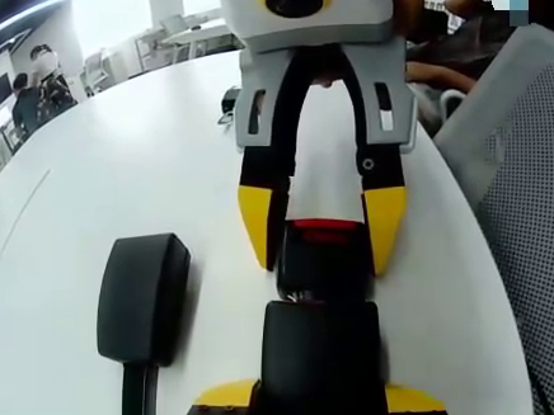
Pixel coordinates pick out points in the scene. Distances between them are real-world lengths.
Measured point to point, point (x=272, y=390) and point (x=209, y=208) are 14.3 centimeters apart.
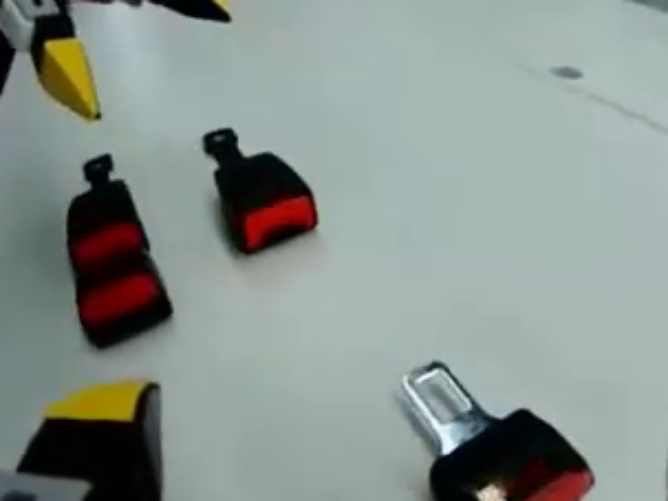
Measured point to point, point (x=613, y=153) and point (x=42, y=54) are 41.4 centimeters apart.
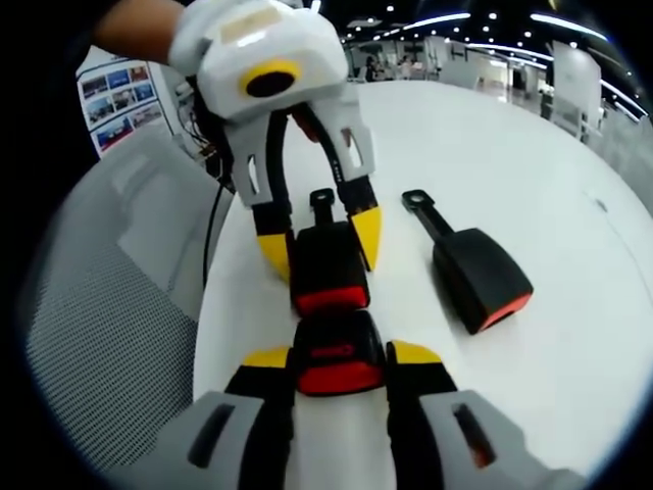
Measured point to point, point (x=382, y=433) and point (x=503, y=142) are 50.3 centimeters apart.
